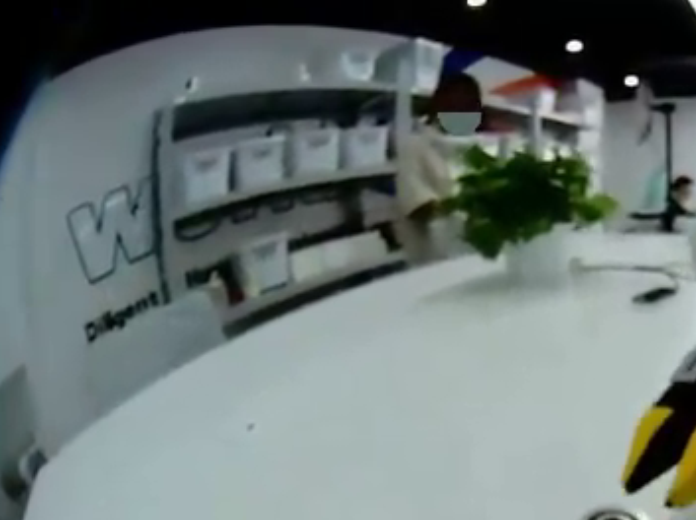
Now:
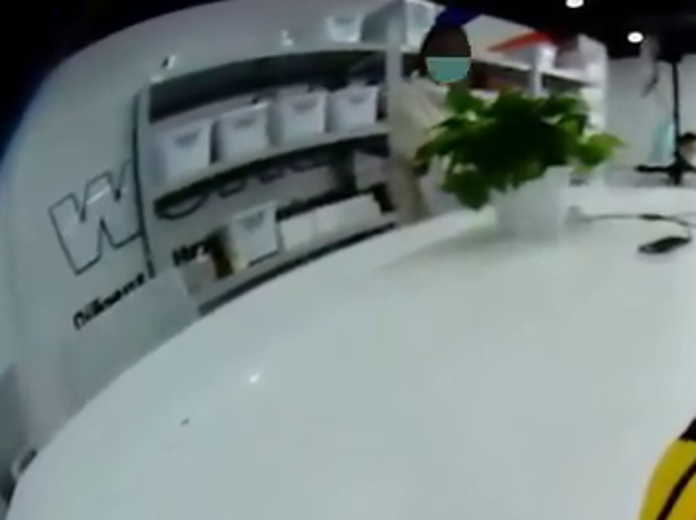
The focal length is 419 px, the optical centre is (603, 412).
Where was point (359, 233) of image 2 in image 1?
[369, 269]
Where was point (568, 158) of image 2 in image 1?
[572, 215]
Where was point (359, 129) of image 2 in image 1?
[370, 167]
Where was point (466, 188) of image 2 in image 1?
[482, 239]
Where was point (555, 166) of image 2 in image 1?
[560, 222]
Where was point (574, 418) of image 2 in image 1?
[586, 424]
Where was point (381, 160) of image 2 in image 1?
[388, 199]
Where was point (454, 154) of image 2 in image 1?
[472, 209]
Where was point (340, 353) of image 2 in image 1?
[390, 377]
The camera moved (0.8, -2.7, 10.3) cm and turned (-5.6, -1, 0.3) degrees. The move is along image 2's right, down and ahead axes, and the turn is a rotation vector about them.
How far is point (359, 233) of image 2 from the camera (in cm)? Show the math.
In image 1: (369, 269)
Lens distortion: too large to triangulate
Depth by eye ≈ 196.9 cm
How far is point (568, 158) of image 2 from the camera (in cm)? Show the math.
In image 1: (572, 215)
Lens distortion: too large to triangulate
Depth by eye ≈ 63.5 cm
